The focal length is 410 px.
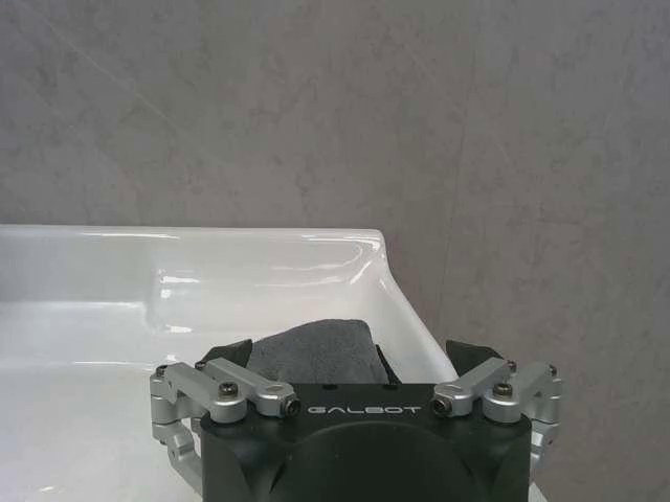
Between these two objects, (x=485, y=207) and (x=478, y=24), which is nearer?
(x=478, y=24)

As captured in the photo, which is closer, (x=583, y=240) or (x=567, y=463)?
(x=583, y=240)

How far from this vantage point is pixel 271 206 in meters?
0.405

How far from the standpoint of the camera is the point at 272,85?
369 millimetres

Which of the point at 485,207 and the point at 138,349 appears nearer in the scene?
the point at 138,349

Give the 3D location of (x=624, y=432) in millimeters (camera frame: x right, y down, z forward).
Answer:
(412, 250, 569)

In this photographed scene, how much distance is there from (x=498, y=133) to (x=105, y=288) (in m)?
0.411

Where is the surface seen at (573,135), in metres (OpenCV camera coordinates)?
(0.253, -0.124, 0.423)

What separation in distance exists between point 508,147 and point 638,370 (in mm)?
366

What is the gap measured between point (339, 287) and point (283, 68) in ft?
0.672

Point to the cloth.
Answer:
(315, 350)

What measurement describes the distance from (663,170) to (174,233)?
20.68 inches

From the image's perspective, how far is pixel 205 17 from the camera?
345 millimetres

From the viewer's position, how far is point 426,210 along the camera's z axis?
428mm

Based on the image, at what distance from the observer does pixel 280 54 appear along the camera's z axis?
0.362 m

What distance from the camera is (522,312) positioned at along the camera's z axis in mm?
484

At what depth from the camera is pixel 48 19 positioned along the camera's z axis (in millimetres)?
331

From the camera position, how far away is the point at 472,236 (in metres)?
0.444
